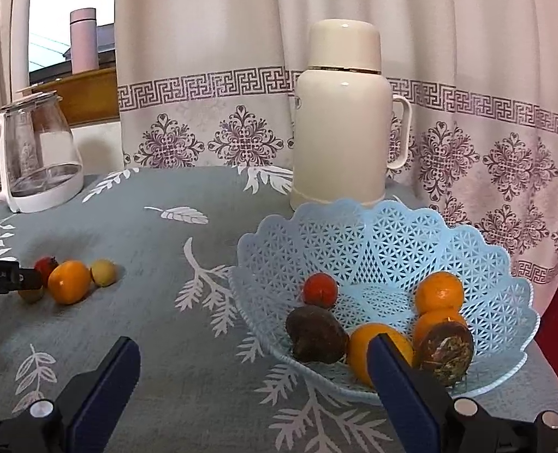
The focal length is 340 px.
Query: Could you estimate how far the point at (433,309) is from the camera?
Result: 21 centimetres.
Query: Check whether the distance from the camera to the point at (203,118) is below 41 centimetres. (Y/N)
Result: N.
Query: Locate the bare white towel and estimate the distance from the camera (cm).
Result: This photo doesn't show any bare white towel.
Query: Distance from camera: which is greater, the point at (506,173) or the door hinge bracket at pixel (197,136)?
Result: There isn't a door hinge bracket in this view.
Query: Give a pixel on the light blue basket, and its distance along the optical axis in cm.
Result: (383,238), 30 centimetres
